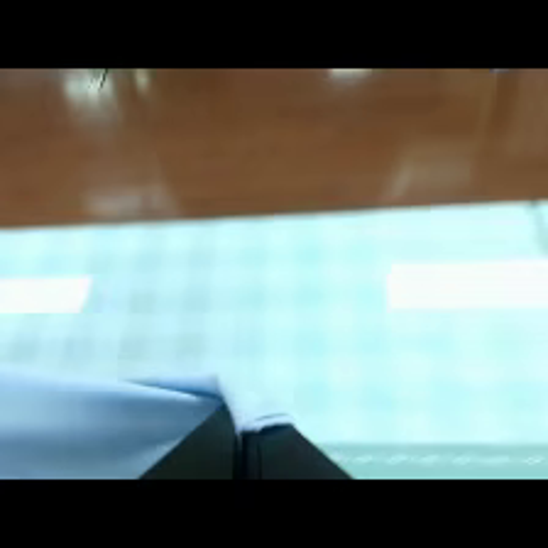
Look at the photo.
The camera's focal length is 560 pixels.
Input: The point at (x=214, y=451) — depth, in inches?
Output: 5.8 in
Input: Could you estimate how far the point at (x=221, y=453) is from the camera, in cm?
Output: 14.8 cm
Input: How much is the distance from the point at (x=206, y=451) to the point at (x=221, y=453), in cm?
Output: 0.4 cm
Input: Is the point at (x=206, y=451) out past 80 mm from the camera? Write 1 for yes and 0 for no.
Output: 1
